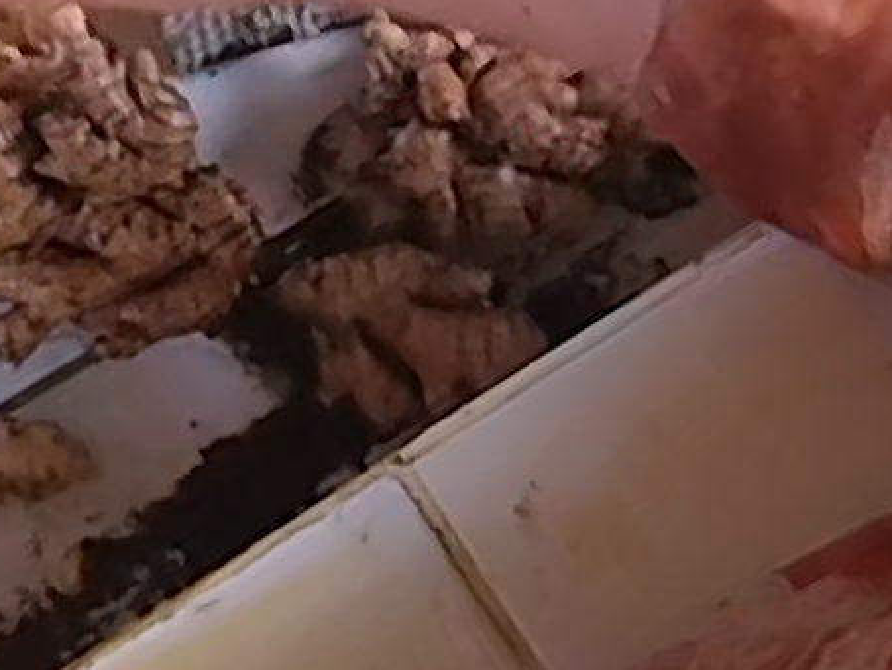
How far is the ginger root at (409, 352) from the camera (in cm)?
49.2
